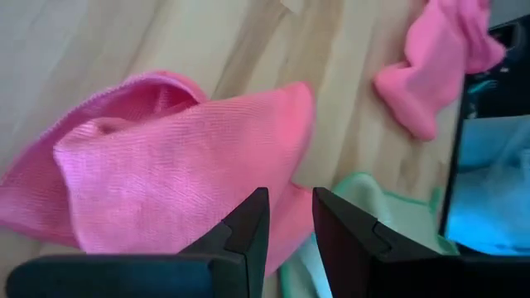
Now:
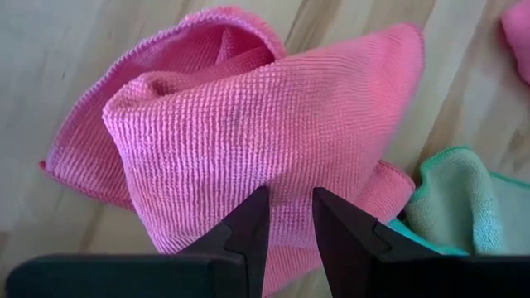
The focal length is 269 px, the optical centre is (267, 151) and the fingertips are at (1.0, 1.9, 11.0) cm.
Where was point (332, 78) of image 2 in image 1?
[244, 117]
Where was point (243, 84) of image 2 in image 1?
[174, 120]
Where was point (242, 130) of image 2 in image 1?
[175, 154]
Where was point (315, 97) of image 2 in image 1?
[232, 130]
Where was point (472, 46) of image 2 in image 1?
[358, 99]
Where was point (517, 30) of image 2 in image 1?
[385, 87]
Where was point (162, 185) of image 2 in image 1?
[108, 207]
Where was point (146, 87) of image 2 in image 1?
[95, 128]
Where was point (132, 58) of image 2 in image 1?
[83, 108]
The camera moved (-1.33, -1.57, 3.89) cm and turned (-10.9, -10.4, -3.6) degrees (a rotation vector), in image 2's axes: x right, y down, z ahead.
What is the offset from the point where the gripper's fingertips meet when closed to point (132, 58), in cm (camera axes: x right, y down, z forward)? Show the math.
In image 1: (83, 108)
Lens distortion: small, but the shift is too small to rely on once the turn is undone
Depth ~ 12.6 cm
Right of the camera = (x - centre x) * depth / focal length = (132 - 267) * 12.6 / 269 = -6.3 cm
Down from the camera = (y - centre y) * depth / focal length = (58 - 151) * 12.6 / 269 = -4.4 cm
From the fingertips = (right, down, depth) - fingertips = (-6.3, -4.4, 12.6) - (1.0, 1.9, 11.0) = (-7.3, -6.3, 1.6) cm
Is that point where the fingertips would close? no
